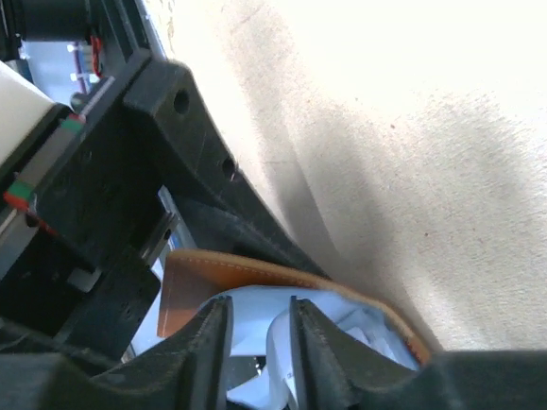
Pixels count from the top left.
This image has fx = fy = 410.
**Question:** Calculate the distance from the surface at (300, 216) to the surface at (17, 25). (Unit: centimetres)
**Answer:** ~28.9 cm

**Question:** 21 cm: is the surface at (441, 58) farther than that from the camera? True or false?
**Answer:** False

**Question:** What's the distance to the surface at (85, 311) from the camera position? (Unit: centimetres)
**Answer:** ~13.5 cm

